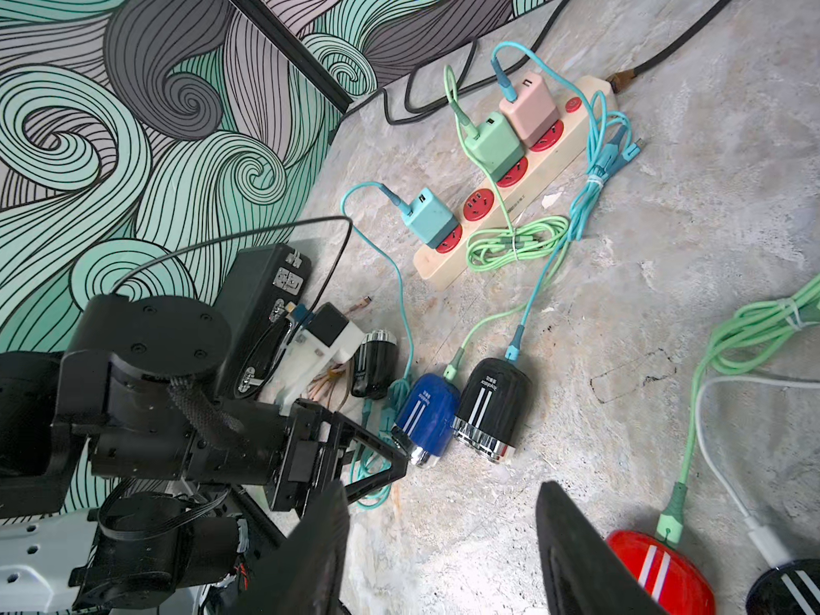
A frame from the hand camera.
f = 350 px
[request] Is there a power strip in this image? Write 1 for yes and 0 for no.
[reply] 1
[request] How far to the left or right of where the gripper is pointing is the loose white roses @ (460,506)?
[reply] Loose white roses not found
